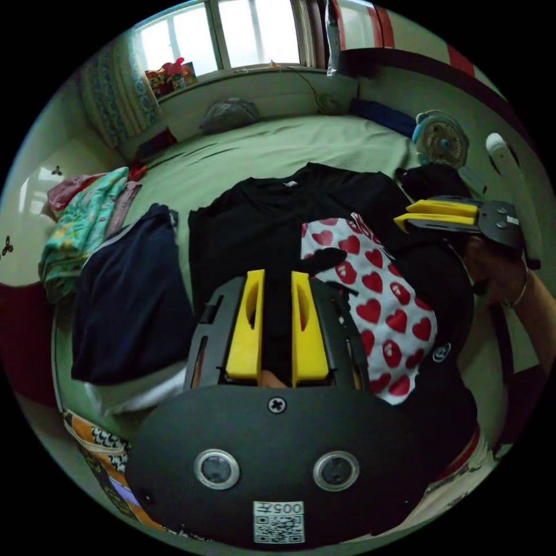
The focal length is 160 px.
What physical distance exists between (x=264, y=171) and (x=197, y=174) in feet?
0.847

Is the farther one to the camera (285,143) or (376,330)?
(285,143)

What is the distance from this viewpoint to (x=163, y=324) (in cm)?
18.2

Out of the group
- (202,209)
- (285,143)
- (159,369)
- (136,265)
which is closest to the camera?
(159,369)

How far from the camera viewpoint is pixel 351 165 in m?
0.377

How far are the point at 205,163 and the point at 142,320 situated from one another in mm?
615

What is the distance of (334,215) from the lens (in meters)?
0.288

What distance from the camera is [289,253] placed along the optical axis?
264 mm

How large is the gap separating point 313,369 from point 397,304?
8.69 inches

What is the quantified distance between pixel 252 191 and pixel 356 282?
28.2 centimetres

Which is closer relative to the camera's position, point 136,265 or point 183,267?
point 136,265

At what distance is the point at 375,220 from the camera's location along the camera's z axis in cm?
27.4

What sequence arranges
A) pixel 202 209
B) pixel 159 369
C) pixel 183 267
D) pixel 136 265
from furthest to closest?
pixel 202 209 > pixel 183 267 > pixel 136 265 > pixel 159 369

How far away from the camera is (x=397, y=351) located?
0.184 metres

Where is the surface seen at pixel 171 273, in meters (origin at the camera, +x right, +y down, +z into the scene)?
(-0.162, -0.014, 0.212)

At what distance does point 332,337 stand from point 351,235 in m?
0.235

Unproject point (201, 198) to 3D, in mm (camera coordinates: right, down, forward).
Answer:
(-203, -215, 358)

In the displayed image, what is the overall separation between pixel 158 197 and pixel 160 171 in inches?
14.03

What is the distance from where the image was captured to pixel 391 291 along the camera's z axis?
0.221 metres

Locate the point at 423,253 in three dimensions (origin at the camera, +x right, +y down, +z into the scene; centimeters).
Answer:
(27.5, -5.5, 23.9)

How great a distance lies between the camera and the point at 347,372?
0.204 ft

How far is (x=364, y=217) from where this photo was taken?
27.7cm

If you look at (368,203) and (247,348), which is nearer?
(247,348)
